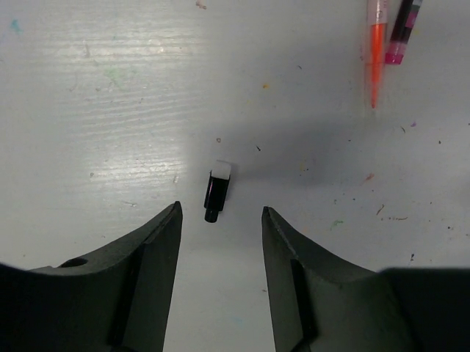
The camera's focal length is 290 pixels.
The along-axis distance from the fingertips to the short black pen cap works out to 0.029 m.
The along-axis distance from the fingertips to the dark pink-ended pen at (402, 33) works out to 0.079 m.
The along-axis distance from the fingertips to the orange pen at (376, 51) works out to 0.076 m.
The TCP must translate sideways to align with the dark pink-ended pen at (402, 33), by 0.097 m to the right.
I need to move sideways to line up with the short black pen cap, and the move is 0.005 m to the left.
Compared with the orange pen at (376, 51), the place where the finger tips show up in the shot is lower.
